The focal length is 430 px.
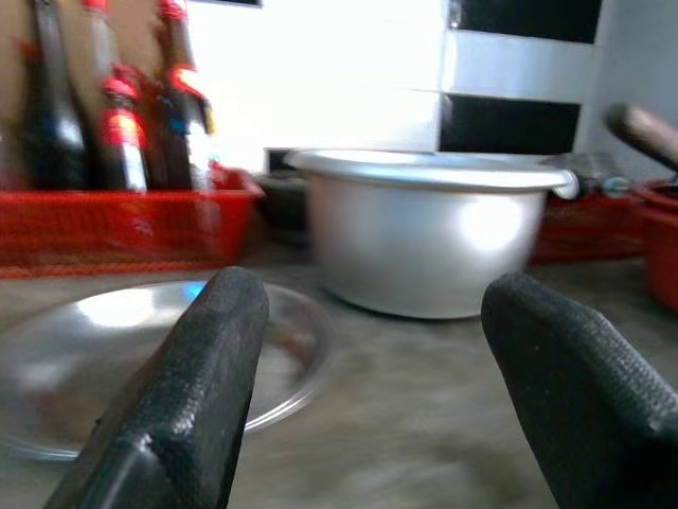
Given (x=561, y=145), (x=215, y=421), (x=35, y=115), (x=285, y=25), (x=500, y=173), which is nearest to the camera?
(x=215, y=421)

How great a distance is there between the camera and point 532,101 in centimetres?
76.2

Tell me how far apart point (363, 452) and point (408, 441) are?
0.03m

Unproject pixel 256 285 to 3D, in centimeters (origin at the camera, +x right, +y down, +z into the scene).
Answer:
(-1.8, 0.8, 9.4)

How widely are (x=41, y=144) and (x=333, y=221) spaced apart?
0.30 meters

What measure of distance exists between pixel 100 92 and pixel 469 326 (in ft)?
1.45

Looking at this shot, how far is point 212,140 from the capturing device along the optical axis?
441 mm

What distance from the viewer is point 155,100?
0.44 m

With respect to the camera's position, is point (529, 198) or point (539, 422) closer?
point (539, 422)

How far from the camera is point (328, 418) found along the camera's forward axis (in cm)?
23.0

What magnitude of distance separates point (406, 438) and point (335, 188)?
7.43 inches

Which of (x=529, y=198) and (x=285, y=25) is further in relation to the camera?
(x=285, y=25)

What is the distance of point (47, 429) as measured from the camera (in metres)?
0.20

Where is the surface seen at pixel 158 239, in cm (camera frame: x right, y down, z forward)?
(-18.3, -1.1, 43.0)

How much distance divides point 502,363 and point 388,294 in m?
0.26

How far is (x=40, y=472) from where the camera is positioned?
18.4cm

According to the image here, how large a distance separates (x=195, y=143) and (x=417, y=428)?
1.117 feet

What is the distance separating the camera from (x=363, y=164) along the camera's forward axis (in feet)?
1.00

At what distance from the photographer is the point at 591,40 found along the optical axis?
2.502 feet

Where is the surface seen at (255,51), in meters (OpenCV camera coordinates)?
(-0.122, -0.287, 0.618)

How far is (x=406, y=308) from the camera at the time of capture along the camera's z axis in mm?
348

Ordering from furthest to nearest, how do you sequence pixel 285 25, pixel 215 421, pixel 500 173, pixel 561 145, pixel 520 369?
pixel 561 145, pixel 285 25, pixel 500 173, pixel 520 369, pixel 215 421

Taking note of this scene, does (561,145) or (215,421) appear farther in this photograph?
(561,145)
